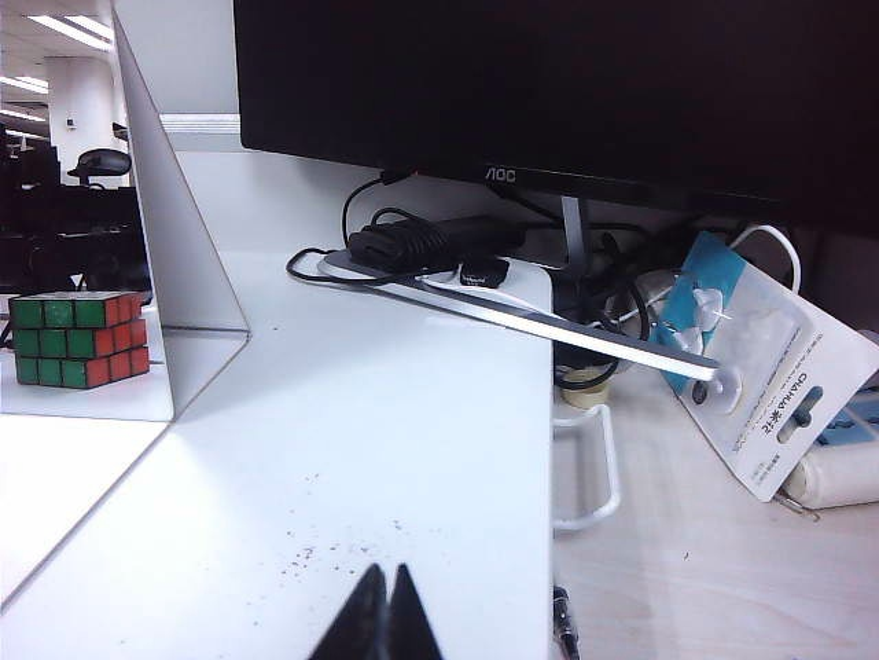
Query: left or right to line up w/ the cube located at (74, 340)?
a) right b) left
Result: b)
Query: Before grasping the blue-white package located at (762, 373), does the gripper need to go left?
a) Yes b) No
Result: b)
Query: How far away along the pointing direction is the cube located at (74, 340) from the gripper fingertips?
a) 239 mm b) 508 mm
Result: a)
